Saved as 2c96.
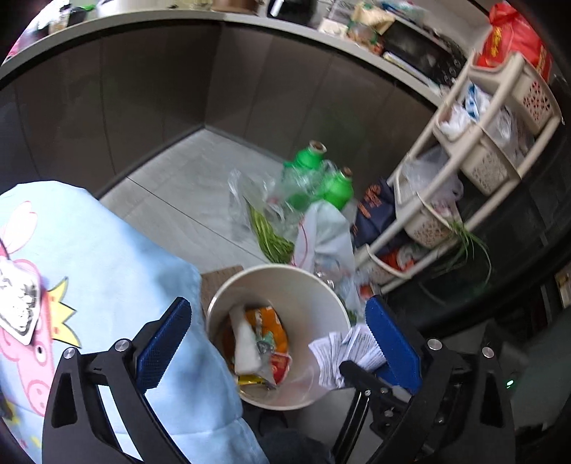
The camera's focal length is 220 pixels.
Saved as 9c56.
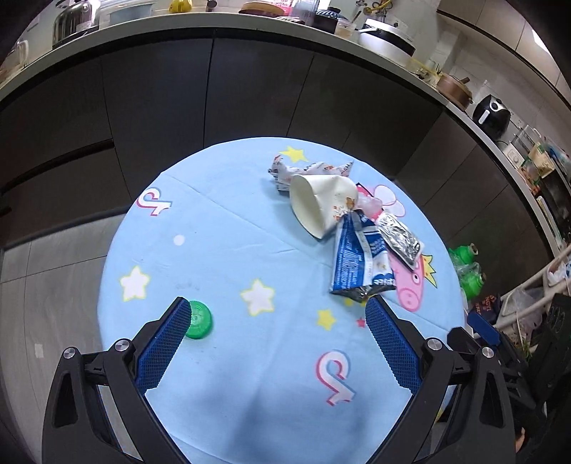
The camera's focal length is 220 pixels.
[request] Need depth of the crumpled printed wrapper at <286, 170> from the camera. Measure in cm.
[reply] 28.3
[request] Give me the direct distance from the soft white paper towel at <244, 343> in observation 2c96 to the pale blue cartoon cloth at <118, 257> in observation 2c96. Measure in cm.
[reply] 24.0
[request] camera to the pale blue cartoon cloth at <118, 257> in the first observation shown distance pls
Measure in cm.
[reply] 14.9
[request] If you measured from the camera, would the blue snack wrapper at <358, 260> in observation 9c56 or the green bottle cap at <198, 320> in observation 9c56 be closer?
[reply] green bottle cap
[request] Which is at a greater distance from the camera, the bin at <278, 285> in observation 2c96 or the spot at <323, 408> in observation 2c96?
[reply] spot at <323, 408> in observation 2c96
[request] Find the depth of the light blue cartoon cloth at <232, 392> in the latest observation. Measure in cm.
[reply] 16.4
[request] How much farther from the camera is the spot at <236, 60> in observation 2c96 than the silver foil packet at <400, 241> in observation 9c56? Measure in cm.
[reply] 53.8
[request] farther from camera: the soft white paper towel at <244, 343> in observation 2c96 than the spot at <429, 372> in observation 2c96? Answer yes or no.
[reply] yes
